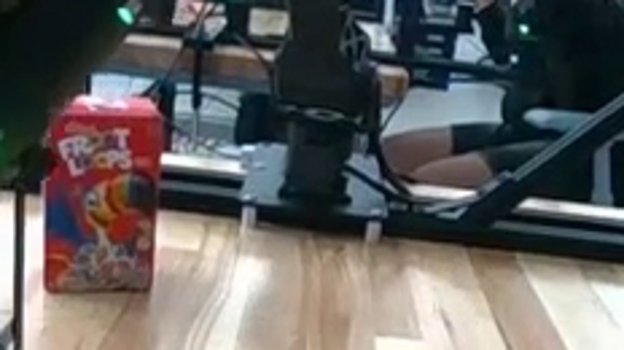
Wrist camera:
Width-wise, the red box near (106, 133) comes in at 69 millimeters.
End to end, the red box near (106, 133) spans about 126 millimeters.
